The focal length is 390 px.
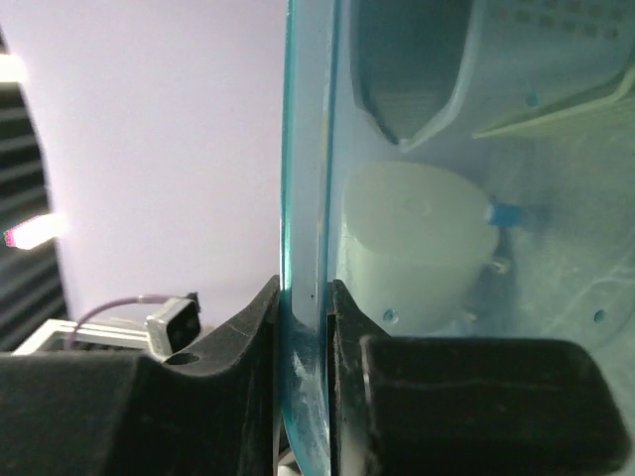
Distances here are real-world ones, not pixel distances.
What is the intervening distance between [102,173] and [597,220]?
0.780m

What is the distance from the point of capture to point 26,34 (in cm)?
65.2

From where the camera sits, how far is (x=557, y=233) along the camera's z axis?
43.5 cm

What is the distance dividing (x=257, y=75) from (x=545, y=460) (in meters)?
0.687

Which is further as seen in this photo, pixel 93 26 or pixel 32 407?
pixel 93 26

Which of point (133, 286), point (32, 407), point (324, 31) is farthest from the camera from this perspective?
point (133, 286)

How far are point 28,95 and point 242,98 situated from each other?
0.394m

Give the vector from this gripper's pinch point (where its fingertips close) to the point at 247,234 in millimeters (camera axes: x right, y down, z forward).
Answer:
(-146, -18, 605)

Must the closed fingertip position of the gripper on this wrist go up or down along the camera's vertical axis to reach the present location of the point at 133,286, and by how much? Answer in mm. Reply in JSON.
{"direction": "down", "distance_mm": 91}

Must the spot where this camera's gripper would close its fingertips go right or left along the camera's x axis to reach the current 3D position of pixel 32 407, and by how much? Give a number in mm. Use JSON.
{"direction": "left", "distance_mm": 20}

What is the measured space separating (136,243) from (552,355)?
852mm

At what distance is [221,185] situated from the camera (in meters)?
0.722

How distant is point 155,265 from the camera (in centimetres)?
80.0

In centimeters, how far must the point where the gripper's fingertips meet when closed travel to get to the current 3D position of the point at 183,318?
25.7

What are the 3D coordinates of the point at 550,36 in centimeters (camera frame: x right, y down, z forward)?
(12.5, -11.1, 21.5)

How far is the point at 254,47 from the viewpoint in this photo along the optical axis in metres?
0.626

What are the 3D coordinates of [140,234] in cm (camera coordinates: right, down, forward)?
(-36.9, -0.1, 77.6)

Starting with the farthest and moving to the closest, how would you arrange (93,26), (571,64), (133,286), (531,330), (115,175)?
(133,286)
(115,175)
(93,26)
(531,330)
(571,64)

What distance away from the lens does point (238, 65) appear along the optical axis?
0.640 meters

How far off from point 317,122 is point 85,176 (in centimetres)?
78.6

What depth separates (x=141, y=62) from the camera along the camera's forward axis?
0.652 metres

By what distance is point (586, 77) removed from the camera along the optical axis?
0.229 metres

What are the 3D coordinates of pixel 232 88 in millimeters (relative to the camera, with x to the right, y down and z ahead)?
(-156, -247, 655)

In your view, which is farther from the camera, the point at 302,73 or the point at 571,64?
the point at 571,64

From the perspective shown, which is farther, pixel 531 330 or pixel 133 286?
pixel 133 286

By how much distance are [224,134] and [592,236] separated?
0.565 meters

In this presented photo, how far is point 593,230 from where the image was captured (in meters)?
0.372
